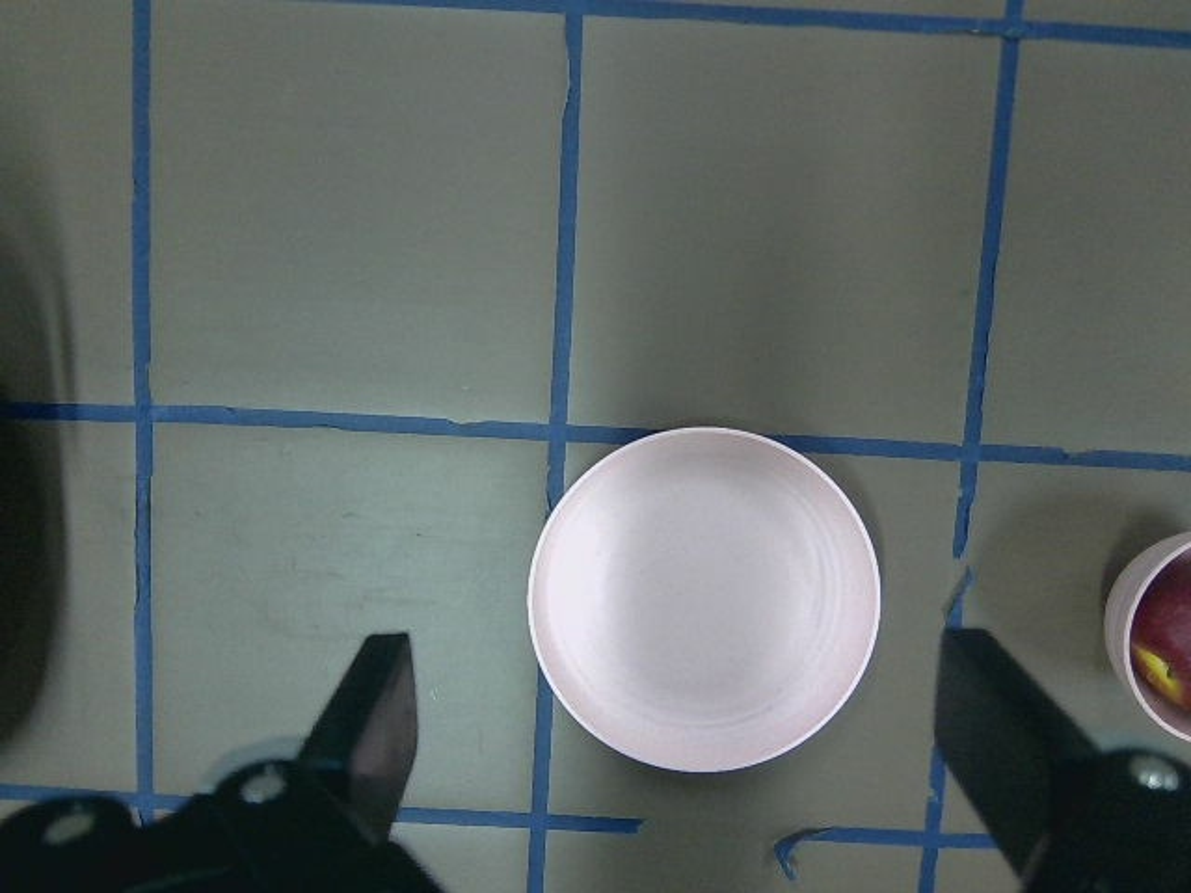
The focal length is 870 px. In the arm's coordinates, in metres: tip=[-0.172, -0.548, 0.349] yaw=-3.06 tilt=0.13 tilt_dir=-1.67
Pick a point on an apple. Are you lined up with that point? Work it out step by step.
Apple: at (1160, 637)
Spot straight below the gripper: (632, 465)
Gap right in the picture ≈ 0.284 m
Gap up in the picture ≈ -0.095 m
Picture right, in the arm's axes = (cos(yaw), sin(yaw)) = (cos(-3.06), sin(-3.06)) = (-0.997, -0.082)
Picture up, in the arm's axes = (-sin(yaw), cos(yaw)) = (0.082, -0.997)
Move = gap right * picture right + gap up * picture up = 0.284 * (-0.997, -0.082) + (-0.095) * (0.082, -0.997) = (-0.291, 0.071) m
Target = tip + move = (-0.172, -0.548) + (-0.291, 0.071) = (-0.463, -0.477) m
Length of the move = sqrt((-0.291)^2 + 0.071^2) = 0.300 m
Lined up (within 0.02 m)? 0.300 >= 0.02, so no
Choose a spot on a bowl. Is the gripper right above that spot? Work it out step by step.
Bowl: at (704, 581)
Spot straight below the gripper: (632, 465)
Gap right in the picture ≈ 0.041 m
Gap up in the picture ≈ -0.071 m
Picture right, in the arm's axes = (cos(yaw), sin(yaw)) = (cos(-3.06), sin(-3.06)) = (-0.997, -0.082)
Picture up, in the arm's axes = (-sin(yaw), cos(yaw)) = (0.082, -0.997)
Move = gap right * picture right + gap up * picture up = 0.041 * (-0.997, -0.082) + (-0.071) * (0.082, -0.997) = (-0.047, 0.067) m
Target = tip + move = (-0.172, -0.548) + (-0.047, 0.067) = (-0.219, -0.481) m
Length of the move = sqrt((-0.047)^2 + 0.067^2) = 0.082 m
Lined up (within 0.02 m)? 0.082 >= 0.02, so no
